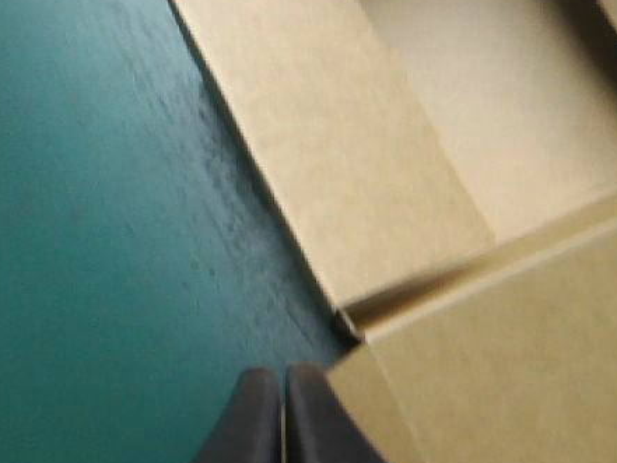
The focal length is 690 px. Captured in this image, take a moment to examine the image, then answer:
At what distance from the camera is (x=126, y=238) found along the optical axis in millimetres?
381

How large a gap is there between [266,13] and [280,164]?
0.080 meters

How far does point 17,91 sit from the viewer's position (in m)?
0.400

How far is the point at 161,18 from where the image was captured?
1.340 ft

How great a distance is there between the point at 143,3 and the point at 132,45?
2.8cm

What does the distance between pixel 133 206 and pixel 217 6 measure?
13.0 cm

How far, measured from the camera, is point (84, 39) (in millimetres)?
407

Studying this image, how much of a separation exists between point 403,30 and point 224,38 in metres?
0.143

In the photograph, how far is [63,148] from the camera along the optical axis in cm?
39.2

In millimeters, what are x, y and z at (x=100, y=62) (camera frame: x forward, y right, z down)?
(403, -123, -100)

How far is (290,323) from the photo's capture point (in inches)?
14.64

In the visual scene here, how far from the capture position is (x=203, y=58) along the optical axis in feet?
0.948

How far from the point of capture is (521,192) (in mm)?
383

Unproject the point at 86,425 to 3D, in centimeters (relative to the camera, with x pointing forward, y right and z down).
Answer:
(36.2, -11.8, 10.3)

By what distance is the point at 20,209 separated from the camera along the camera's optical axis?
38.5 centimetres

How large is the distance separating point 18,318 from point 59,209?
0.064 m

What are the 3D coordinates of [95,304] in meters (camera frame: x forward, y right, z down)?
(0.374, -0.116, 0.040)

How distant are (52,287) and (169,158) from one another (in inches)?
3.81
